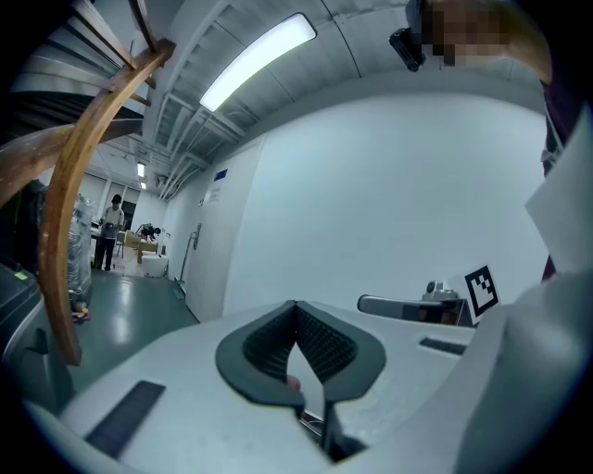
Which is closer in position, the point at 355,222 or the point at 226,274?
the point at 355,222

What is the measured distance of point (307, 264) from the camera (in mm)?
737

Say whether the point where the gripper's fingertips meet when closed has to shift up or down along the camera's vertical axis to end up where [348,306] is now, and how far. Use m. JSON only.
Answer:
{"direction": "down", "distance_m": 0.279}

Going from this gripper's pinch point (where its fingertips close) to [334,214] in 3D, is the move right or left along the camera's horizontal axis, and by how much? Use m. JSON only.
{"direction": "right", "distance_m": 0.193}

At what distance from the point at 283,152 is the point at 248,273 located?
990 millimetres

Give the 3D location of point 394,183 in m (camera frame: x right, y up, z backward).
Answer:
(0.476, 0.247, -0.571)

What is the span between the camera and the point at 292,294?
742 millimetres

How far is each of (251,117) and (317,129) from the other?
1.17 m

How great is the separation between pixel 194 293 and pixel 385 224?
2.01 meters

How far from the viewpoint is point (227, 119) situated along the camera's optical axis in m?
1.28

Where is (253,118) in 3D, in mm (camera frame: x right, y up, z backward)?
(-555, 1532, -1490)

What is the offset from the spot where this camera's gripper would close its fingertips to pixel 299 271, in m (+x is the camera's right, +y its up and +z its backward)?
(0.015, -0.149, -0.640)

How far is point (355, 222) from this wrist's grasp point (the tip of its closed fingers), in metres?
0.61

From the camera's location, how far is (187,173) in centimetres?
266.0

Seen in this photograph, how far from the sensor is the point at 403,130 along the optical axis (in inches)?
22.27

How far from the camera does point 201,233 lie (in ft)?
5.10

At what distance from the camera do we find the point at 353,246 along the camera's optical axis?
2.061ft

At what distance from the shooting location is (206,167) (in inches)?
87.31

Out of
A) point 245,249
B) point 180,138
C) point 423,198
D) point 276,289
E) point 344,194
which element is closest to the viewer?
point 423,198

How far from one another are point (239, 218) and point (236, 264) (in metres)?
0.39

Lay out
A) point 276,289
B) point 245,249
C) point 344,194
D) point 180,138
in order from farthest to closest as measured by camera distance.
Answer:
point 180,138 → point 245,249 → point 276,289 → point 344,194

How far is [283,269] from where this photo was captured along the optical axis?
2.657ft

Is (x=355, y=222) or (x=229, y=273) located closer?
(x=355, y=222)

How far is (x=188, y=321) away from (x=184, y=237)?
156.3cm

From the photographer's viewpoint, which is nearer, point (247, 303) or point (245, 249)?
point (247, 303)

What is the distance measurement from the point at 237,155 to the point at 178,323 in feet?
6.86

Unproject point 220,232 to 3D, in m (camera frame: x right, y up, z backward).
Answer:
(-0.749, 0.020, -1.290)
